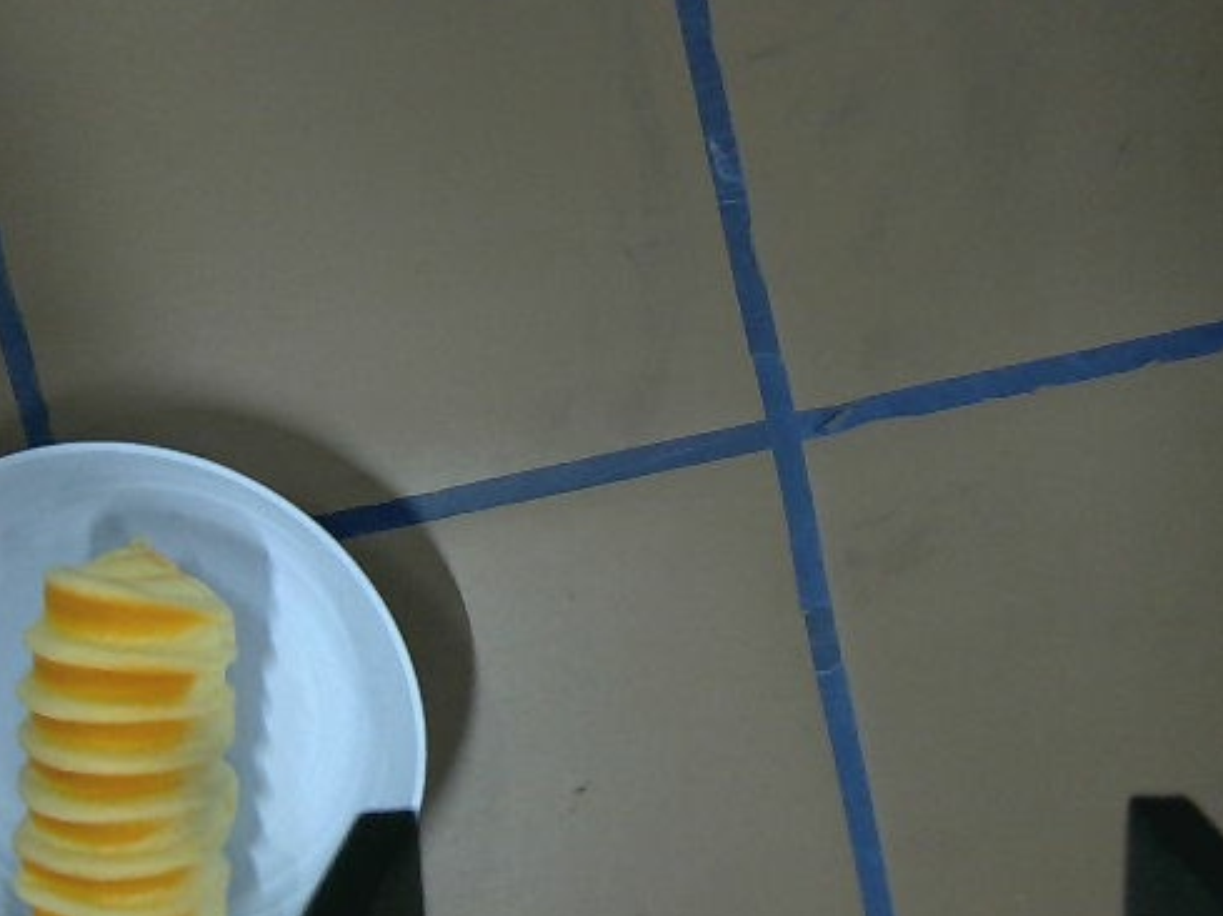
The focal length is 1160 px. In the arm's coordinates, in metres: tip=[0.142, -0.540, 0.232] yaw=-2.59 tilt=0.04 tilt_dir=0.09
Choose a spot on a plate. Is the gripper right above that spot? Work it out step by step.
Plate: pixel (328, 749)
Going straight down, the gripper lands at: (744, 530)
Gap right in the picture ≈ -0.146 m
Gap up in the picture ≈ -0.075 m
Picture right, in the arm's axes = (cos(yaw), sin(yaw)) = (cos(-2.59), sin(-2.59)) = (-0.852, -0.524)
Picture up, in the arm's axes = (-sin(yaw), cos(yaw)) = (0.524, -0.852)
Move = gap right × picture right + gap up × picture up = -0.146 × (-0.852, -0.524) + (-0.075) × (0.524, -0.852) = (0.085, 0.140) m
Target = tip + move = (0.142, -0.540) + (0.085, 0.140) = (0.227, -0.400) m
Distance to move = √(0.085² + 0.140²) = 0.164 m
Lined up (within 0.02 m)? 0.164 ≥ 0.02, so no
